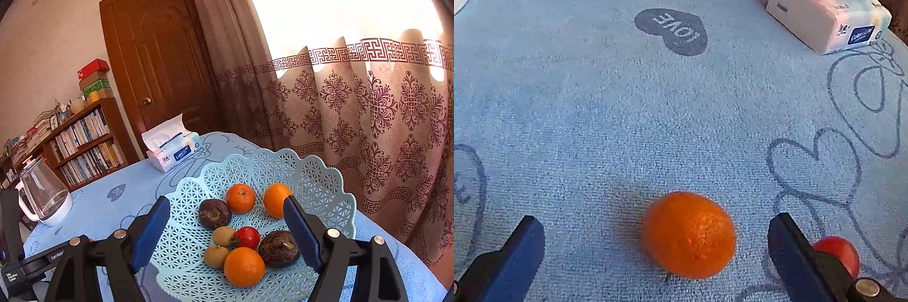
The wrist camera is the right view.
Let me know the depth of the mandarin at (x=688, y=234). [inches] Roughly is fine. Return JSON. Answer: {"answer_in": 5}
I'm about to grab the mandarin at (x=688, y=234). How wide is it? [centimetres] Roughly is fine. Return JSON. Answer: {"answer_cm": 4}
